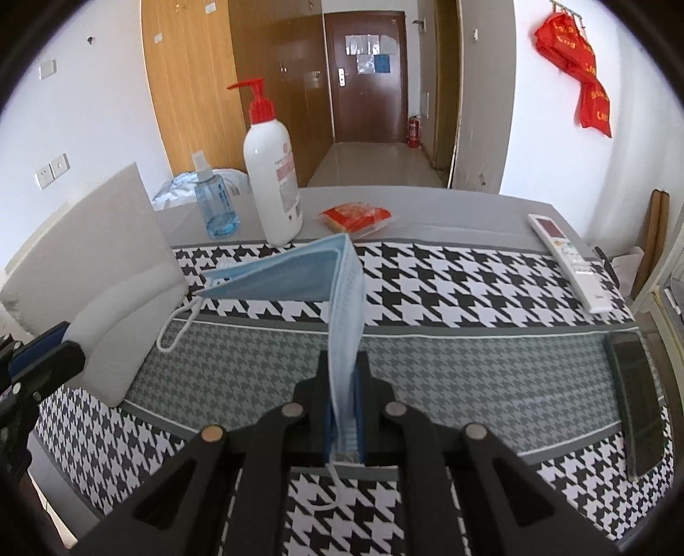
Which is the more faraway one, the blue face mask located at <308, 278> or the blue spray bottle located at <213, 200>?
The more distant is the blue spray bottle.

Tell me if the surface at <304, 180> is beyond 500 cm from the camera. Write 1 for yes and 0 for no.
0

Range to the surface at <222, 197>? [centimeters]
It's roughly 31.4 cm from the lens.

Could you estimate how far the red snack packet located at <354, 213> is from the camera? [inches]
The depth is 12.1 in.

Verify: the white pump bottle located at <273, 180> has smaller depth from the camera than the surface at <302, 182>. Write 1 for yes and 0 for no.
1

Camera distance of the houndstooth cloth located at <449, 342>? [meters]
It's about 0.201 m away.

